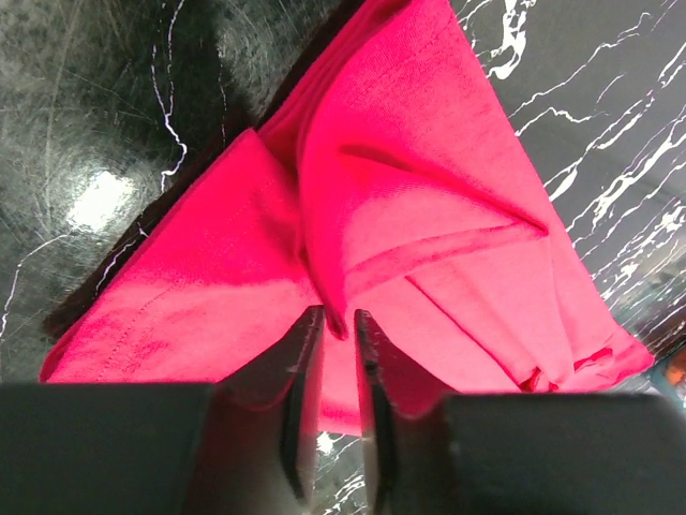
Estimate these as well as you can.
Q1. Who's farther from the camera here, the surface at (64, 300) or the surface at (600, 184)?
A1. The surface at (600, 184)

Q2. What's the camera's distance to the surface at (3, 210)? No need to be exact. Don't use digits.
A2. Twelve centimetres

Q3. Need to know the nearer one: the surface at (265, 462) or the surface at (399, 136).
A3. The surface at (265, 462)

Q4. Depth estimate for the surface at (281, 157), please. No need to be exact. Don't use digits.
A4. Fourteen centimetres

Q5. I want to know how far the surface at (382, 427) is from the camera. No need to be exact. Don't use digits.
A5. Six centimetres

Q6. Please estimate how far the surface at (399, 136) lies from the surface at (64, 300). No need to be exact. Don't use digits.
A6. Thirteen centimetres

